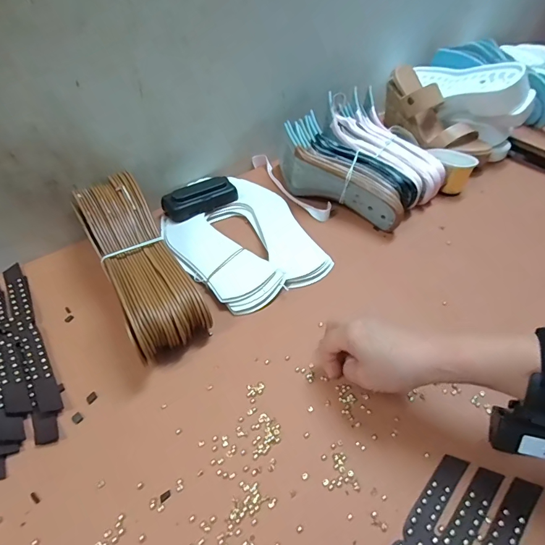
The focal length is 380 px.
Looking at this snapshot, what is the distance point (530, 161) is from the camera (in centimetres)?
67.1

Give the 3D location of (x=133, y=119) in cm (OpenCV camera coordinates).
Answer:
(-17.7, -19.5, 48.0)

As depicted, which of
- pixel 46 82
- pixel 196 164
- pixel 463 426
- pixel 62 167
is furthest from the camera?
pixel 196 164

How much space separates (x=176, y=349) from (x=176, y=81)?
34.3 cm

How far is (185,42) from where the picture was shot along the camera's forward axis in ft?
1.552

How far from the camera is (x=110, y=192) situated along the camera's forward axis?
1.494ft

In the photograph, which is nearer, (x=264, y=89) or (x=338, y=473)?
(x=338, y=473)

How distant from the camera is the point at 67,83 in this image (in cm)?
41.2

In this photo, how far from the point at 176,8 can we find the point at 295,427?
1.587 ft

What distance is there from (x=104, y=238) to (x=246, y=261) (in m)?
0.163

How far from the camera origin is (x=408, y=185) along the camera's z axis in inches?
20.94

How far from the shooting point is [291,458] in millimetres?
329

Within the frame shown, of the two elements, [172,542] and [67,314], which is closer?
[172,542]

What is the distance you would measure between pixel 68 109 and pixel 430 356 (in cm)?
45.4

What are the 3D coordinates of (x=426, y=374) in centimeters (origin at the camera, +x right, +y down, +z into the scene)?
(12.2, 8.1, 29.9)

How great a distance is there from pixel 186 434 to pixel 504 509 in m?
0.270

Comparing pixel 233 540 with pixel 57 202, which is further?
pixel 57 202

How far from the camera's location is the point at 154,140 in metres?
0.512

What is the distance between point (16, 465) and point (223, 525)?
0.181 meters

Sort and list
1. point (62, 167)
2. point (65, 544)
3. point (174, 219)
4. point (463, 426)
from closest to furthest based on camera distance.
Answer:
point (65, 544) < point (463, 426) < point (62, 167) < point (174, 219)

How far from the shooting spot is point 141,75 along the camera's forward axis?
17.98 inches

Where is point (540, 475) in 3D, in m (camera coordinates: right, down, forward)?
(0.229, 0.173, 0.321)

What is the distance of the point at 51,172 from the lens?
449 millimetres
